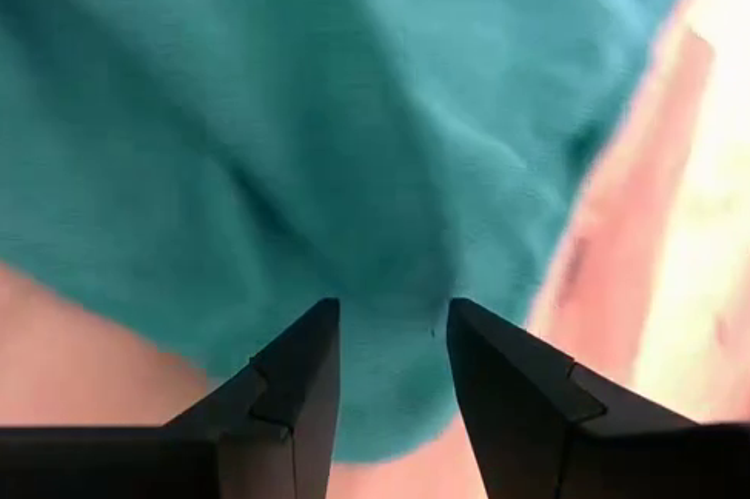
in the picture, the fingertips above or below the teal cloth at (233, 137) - Below.
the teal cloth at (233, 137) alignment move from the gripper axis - Left 38 mm; up 36 mm.
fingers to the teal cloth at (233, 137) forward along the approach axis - 23 mm.
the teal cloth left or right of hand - Left.
